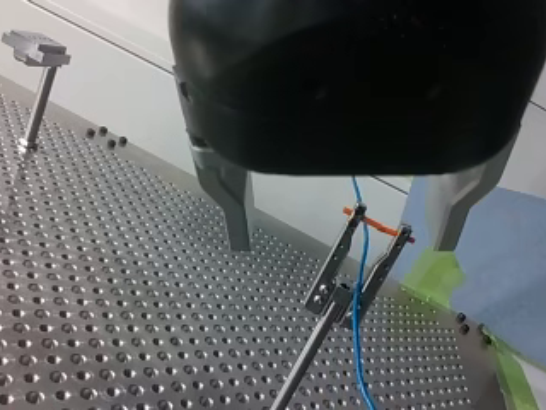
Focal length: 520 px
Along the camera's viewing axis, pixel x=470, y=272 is 89.8 cm out.
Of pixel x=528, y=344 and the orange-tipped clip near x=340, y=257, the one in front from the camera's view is the orange-tipped clip near x=340, y=257.
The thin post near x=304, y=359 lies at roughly 28.4 cm from the camera.
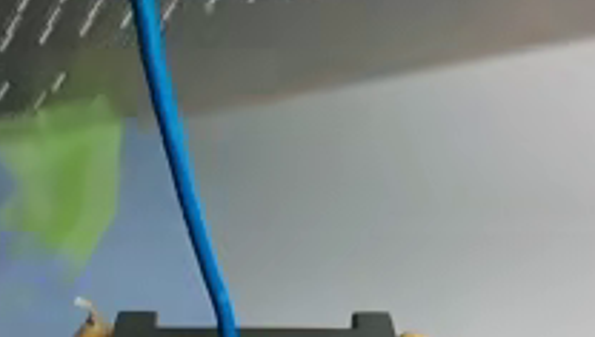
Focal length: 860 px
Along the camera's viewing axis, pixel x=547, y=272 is 74.0 cm out.
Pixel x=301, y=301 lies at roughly 72.4 cm from the camera.
